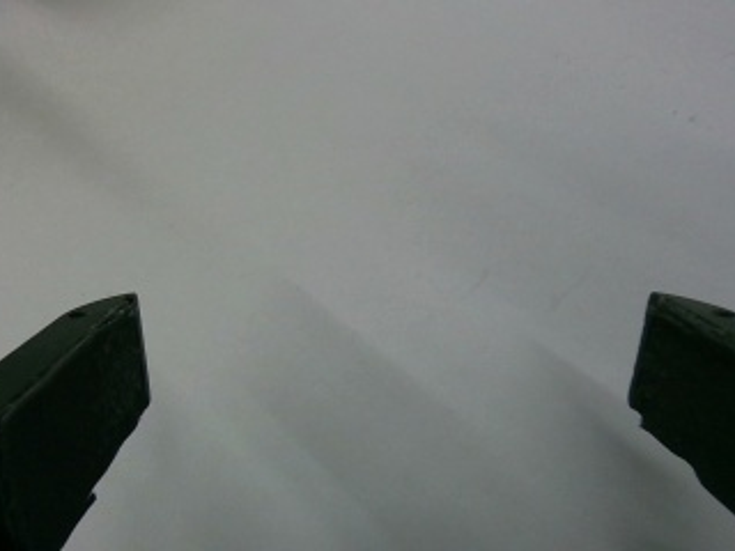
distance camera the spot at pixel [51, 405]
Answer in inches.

~2.5 in.

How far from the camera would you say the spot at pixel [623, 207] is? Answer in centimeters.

~13.9 cm.

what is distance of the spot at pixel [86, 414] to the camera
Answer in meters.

~0.070 m.

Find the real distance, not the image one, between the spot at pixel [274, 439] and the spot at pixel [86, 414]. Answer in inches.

~2.2 in.

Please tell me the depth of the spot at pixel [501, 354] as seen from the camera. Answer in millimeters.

~123 mm.

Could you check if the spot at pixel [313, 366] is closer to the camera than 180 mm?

Yes.

